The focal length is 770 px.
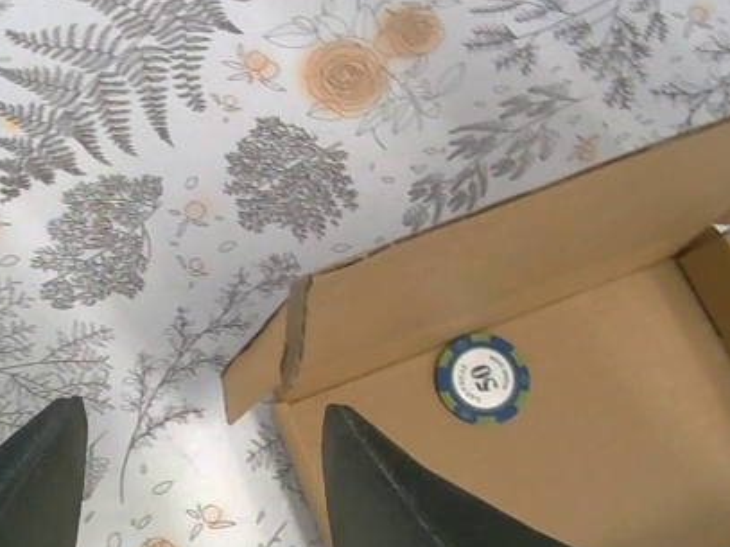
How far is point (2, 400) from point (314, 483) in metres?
0.14

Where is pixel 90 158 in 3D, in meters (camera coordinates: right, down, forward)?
(-0.128, -0.054, 0.347)

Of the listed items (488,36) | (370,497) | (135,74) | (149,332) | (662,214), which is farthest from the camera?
(488,36)

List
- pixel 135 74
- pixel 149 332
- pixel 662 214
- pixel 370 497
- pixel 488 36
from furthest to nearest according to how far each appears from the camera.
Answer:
1. pixel 488 36
2. pixel 135 74
3. pixel 149 332
4. pixel 662 214
5. pixel 370 497

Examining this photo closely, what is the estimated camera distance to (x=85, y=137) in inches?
13.78

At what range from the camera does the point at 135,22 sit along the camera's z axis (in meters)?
0.37

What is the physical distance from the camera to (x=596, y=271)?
328mm

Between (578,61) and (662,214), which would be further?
(578,61)

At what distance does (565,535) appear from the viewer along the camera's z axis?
33.4 centimetres

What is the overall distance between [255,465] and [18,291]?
0.429 ft

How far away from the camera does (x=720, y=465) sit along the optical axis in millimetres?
354

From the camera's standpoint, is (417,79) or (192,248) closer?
(192,248)

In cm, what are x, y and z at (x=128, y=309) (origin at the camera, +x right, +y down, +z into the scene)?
(-10.5, 1.6, 33.1)

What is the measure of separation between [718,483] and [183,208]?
10.18 inches

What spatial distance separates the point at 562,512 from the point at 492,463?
34 millimetres

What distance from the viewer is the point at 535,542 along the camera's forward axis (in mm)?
86

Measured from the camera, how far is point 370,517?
0.10 m

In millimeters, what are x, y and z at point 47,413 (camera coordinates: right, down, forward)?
(-55, 24, 125)

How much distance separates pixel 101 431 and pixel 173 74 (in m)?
0.17

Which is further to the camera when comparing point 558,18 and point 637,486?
point 558,18

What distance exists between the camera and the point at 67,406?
12.8cm

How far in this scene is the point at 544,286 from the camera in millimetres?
316

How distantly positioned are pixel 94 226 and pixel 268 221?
3.14 inches
